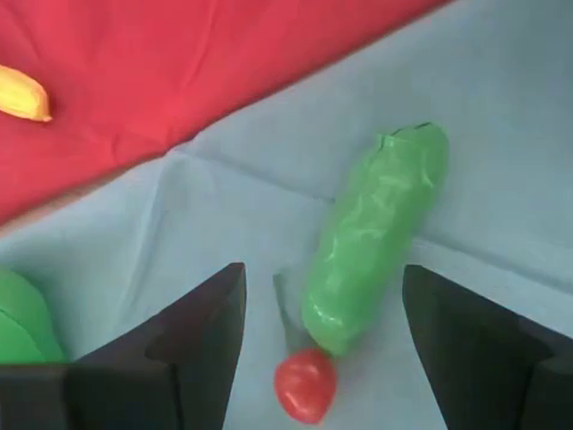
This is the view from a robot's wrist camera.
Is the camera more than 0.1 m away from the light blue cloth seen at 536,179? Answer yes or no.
yes
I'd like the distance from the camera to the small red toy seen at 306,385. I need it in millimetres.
roughly 139 mm
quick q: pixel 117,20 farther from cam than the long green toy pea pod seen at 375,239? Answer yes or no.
yes
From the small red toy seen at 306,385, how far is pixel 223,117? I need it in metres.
roughly 0.111 m
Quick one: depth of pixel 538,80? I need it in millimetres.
roughly 143 mm
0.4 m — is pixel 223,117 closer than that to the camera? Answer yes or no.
yes
